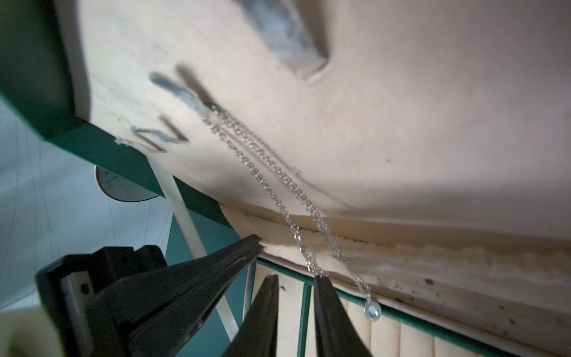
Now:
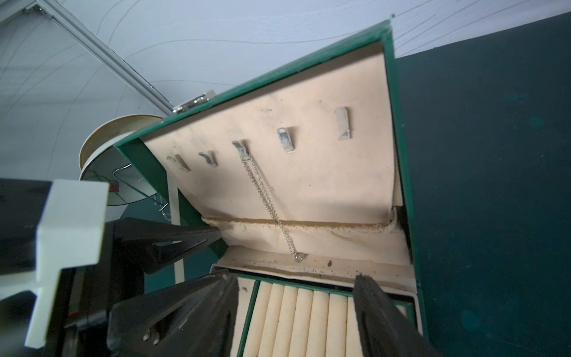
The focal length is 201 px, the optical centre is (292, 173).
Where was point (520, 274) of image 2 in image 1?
out of view
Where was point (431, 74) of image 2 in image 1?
out of view
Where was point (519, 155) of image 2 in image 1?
out of view
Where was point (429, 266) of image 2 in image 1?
out of view
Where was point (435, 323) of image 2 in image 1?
out of view
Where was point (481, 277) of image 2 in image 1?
out of view
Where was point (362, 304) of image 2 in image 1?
on the gripper
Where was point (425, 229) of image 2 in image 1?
out of view
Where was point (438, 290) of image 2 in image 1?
out of view
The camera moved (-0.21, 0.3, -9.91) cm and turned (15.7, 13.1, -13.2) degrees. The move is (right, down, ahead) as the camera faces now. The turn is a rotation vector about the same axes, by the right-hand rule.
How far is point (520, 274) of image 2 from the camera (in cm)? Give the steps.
Same point in image 1: out of view, so can't triangulate
Depth ≈ 18.0 cm
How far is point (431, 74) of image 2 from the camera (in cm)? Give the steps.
Same point in image 1: out of view, so can't triangulate
Depth ≈ 34.2 cm
